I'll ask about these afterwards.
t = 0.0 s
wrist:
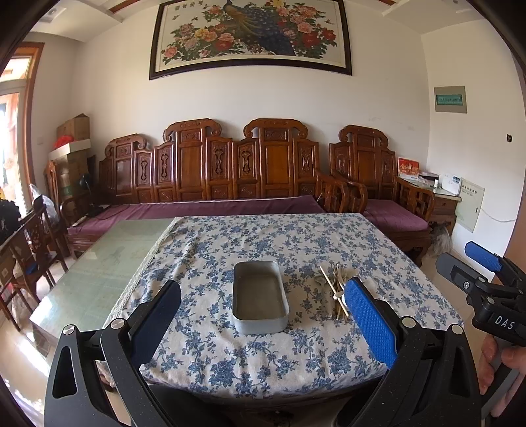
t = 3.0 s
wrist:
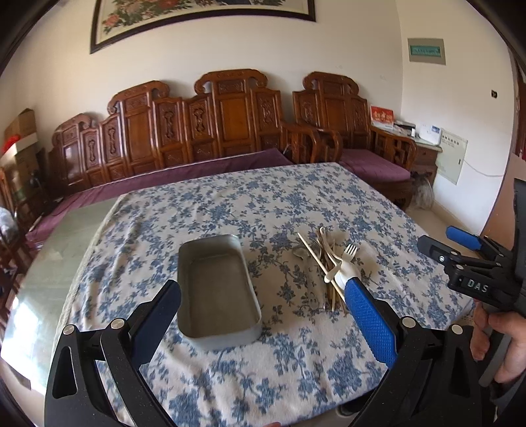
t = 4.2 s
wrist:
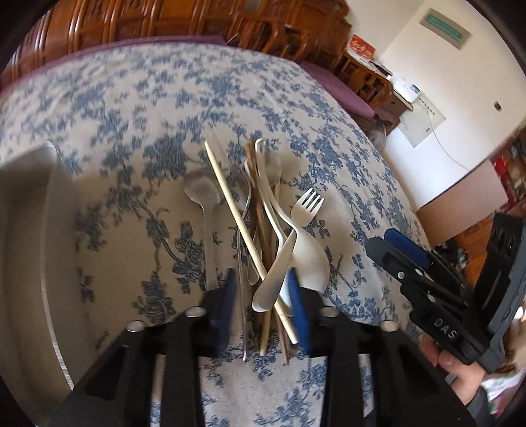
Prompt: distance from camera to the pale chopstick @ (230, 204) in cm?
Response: 16

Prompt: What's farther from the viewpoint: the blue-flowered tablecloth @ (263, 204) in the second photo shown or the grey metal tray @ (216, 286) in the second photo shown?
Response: blue-flowered tablecloth

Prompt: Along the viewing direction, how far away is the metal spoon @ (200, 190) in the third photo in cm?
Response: 18

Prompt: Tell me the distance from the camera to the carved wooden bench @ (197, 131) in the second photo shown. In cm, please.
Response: 126

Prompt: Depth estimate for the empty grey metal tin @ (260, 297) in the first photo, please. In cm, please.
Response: 50

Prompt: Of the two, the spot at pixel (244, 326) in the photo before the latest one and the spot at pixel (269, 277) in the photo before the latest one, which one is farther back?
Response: spot at pixel (269, 277) in the photo before the latest one

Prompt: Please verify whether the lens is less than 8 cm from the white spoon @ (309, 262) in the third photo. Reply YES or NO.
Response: NO

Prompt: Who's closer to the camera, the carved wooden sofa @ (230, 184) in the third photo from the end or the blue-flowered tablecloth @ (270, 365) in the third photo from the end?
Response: blue-flowered tablecloth

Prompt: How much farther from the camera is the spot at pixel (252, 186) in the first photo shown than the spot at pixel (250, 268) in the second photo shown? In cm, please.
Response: 121

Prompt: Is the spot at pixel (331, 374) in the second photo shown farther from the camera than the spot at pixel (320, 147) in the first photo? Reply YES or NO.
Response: NO

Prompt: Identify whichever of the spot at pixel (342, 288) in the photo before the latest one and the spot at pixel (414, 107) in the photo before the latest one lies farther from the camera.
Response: spot at pixel (414, 107) in the photo before the latest one

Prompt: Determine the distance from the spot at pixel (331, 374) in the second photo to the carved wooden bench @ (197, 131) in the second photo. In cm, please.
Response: 146

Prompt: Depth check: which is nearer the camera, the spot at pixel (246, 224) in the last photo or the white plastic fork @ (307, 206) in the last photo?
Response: spot at pixel (246, 224) in the last photo

